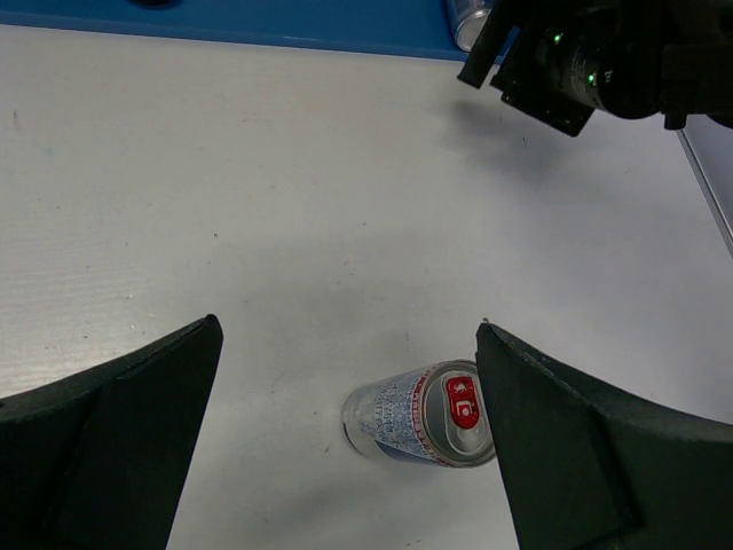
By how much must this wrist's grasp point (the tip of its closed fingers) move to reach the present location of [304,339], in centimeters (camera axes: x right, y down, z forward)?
(-4.0, 2.9, 19.1)

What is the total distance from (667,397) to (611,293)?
0.376 ft

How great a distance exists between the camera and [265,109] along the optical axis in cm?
39.2

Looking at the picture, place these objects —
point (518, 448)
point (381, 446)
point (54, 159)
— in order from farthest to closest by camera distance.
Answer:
point (54, 159)
point (381, 446)
point (518, 448)

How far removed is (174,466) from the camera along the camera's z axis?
115 millimetres

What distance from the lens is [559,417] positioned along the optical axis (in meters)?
0.09

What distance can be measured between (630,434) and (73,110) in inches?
15.90

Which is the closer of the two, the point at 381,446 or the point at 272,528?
the point at 381,446

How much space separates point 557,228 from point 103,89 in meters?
0.43

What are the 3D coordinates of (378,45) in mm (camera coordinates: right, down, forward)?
(14, -235, 450)

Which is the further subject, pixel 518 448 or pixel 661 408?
pixel 518 448

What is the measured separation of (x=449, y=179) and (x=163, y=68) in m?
0.27

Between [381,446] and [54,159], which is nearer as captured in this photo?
[381,446]

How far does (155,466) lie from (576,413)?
9.3 centimetres

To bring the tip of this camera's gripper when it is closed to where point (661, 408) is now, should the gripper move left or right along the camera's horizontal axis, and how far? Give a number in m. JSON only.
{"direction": "right", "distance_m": 0.059}

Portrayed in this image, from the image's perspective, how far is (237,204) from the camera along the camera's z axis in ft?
1.17

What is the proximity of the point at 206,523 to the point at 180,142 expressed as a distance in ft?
0.91

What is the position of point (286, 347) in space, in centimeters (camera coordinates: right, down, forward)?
(-5.8, 5.2, 33.4)

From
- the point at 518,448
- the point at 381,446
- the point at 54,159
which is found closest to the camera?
the point at 518,448

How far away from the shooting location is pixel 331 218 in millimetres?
380

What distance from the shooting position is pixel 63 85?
33.9 cm

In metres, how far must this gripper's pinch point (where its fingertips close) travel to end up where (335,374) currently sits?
0.20

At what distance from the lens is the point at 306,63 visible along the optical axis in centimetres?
42.3

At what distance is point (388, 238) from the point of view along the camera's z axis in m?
0.39

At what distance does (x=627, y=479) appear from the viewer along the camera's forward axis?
64mm

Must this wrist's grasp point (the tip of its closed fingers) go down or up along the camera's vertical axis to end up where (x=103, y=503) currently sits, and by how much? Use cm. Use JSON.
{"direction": "down", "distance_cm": 2.5}

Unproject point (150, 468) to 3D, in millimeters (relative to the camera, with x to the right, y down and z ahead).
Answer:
(-49, 44, 103)
